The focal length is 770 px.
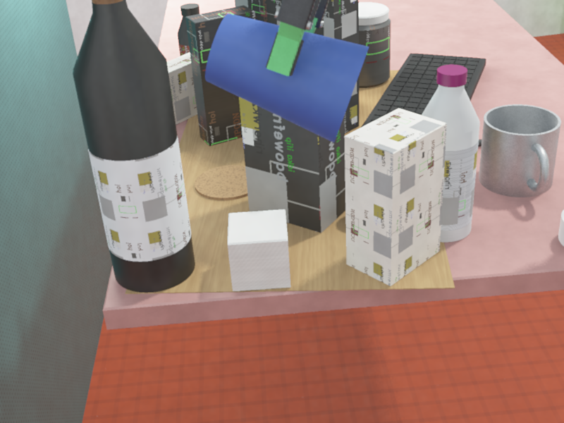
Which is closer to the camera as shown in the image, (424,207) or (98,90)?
(98,90)

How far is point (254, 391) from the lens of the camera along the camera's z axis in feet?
6.258

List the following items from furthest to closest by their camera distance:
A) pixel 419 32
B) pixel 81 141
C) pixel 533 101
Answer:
pixel 81 141 → pixel 419 32 → pixel 533 101

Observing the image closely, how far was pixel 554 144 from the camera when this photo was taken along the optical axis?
2.979 feet

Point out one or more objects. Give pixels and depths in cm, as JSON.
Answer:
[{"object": "coaster", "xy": [223, 183], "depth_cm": 99.1}, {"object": "mug", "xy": [519, 154], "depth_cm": 90.1}, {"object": "cube", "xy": [259, 250], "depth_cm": 77.3}, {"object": "box", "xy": [394, 194], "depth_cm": 73.7}]

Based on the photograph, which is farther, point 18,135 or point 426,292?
point 18,135

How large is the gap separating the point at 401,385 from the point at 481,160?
1063 millimetres

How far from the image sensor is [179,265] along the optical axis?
80.6 cm

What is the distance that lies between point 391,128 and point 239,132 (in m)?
0.391

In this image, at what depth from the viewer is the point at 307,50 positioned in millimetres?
473

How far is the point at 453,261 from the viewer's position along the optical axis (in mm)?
824

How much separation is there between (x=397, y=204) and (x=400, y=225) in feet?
0.090

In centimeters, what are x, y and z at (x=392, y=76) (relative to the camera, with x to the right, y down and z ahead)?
(18.4, -22.5, 128.4)

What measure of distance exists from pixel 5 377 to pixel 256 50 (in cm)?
106.7

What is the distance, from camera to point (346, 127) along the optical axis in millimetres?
1102

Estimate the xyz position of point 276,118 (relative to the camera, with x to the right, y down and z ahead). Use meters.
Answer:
(-0.006, -0.102, 0.841)

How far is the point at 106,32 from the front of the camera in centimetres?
68.3

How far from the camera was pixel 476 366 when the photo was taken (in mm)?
1938
